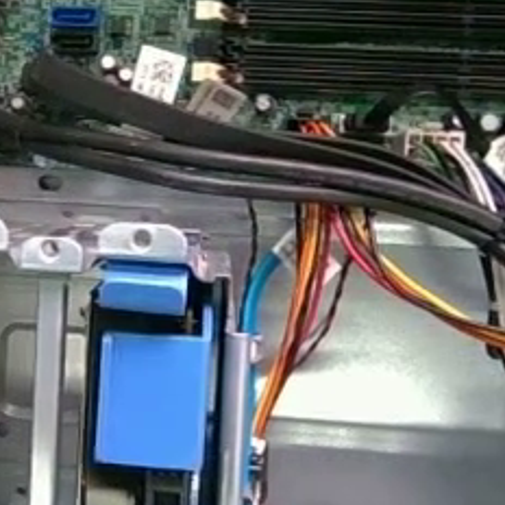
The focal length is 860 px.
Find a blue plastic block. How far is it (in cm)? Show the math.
Position in the image: (153, 377)
Edges: (149, 466), (157, 336)
Apparent span = √((157 - 149)² + (466 - 336)²) = 130 px
True span ≈ 2.6 cm
Distance from the camera = focal length · true span / apparent span = 860 · 2.6 / 130 = 17.2 cm
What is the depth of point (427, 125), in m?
0.283
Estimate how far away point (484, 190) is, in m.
0.252
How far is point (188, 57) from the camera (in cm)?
30.5
